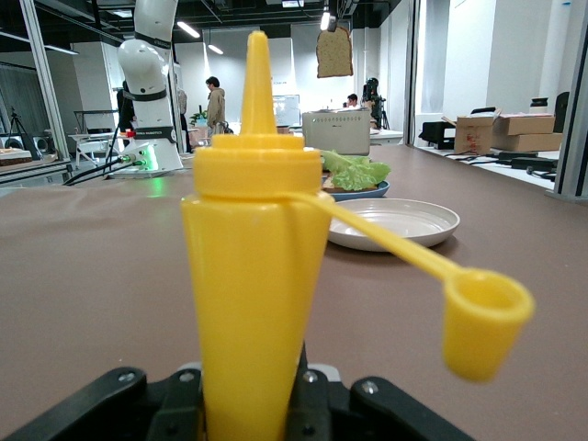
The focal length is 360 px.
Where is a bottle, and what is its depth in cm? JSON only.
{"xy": [255, 243], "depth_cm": 8.8}
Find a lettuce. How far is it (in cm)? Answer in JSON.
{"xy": [356, 174], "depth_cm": 71.1}
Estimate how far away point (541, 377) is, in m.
0.222
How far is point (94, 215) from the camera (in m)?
0.659
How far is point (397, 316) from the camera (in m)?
0.295
